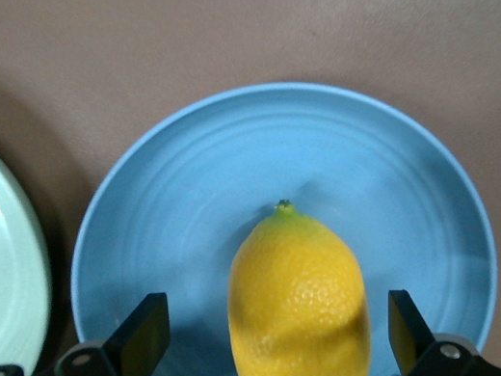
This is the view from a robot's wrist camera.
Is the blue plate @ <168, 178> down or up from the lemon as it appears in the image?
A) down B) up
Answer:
B
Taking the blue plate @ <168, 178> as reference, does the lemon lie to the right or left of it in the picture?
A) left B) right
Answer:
B
